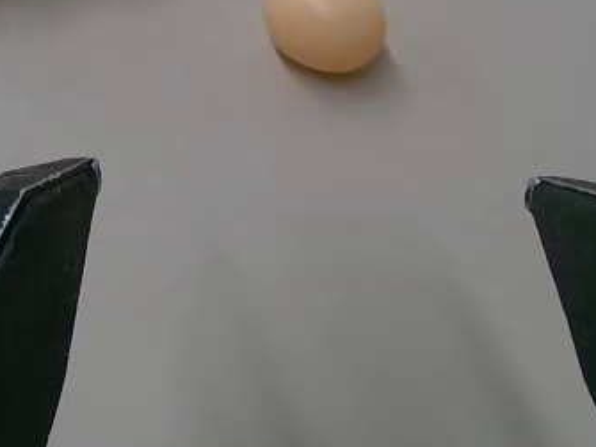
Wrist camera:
> Given point x=290, y=20 and point x=589, y=298, return the one closer to the camera.
point x=589, y=298
> Can you tell how far point x=328, y=125 is from the camera, in millimeters?
268 mm
> Could you work out the distance between point x=290, y=20 and point x=29, y=230, in millimeters?
203 mm
